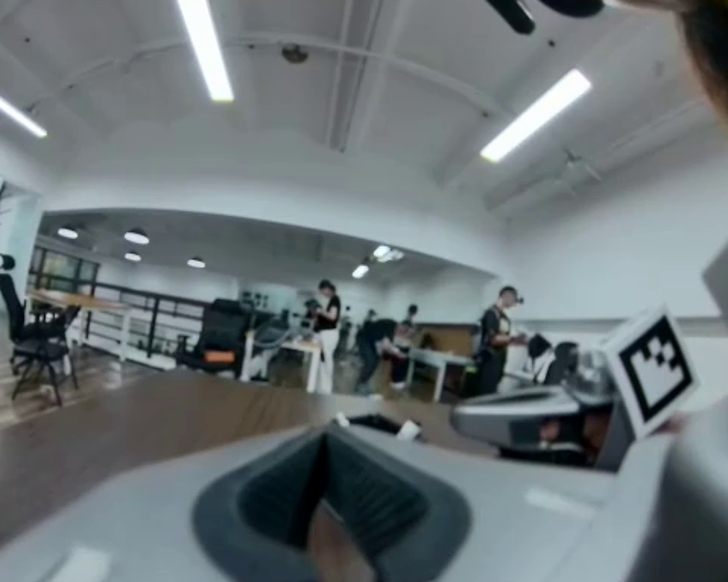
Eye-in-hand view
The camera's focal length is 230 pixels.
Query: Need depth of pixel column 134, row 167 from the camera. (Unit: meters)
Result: 2.089 meters
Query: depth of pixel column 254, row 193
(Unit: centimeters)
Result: 248.4 centimeters
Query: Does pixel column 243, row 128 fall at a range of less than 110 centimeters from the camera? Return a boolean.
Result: false
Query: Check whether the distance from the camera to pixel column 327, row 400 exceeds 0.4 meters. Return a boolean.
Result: true
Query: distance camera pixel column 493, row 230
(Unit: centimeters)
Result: 331.1 centimeters
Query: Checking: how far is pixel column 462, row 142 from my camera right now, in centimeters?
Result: 257.6 centimeters
